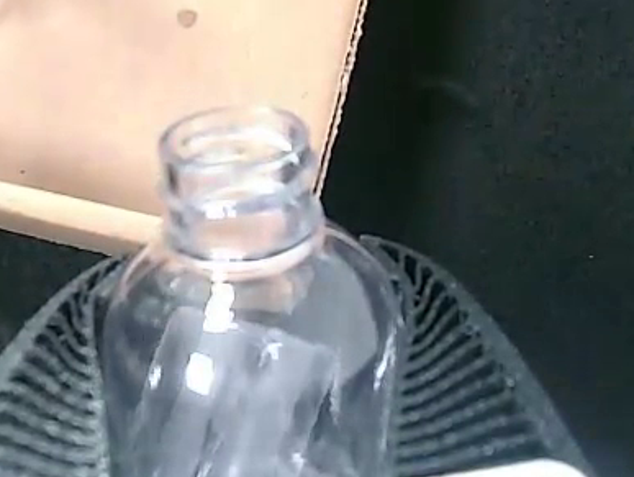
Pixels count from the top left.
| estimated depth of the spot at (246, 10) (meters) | 0.22 |
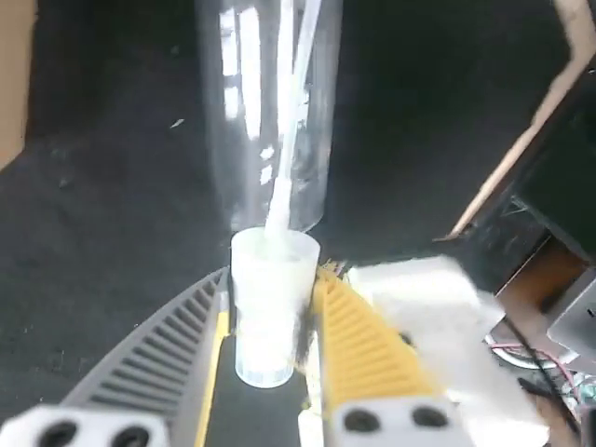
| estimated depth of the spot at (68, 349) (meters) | 0.23 |
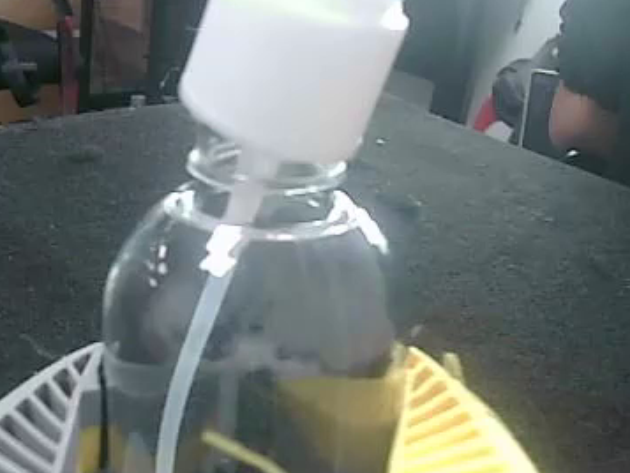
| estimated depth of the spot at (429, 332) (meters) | 0.26 |
